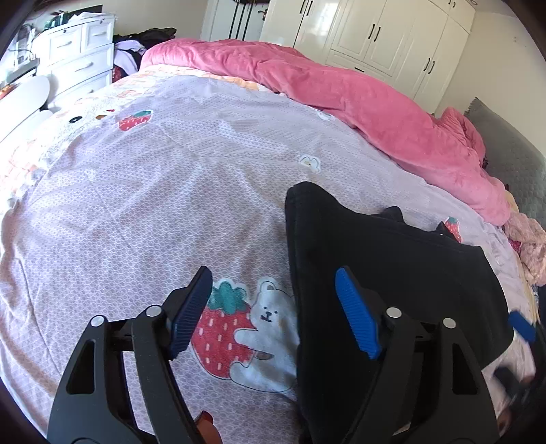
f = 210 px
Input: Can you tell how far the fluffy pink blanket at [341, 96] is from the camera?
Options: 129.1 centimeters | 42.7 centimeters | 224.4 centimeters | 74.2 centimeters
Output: 42.7 centimeters
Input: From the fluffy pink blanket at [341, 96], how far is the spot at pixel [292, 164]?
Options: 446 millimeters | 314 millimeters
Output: 314 millimeters
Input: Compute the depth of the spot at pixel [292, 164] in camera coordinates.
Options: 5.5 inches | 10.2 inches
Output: 10.2 inches
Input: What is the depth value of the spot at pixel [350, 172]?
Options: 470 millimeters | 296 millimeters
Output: 296 millimeters
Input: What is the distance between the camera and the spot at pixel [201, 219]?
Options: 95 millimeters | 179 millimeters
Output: 179 millimeters
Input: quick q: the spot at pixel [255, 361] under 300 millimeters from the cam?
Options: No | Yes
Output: Yes
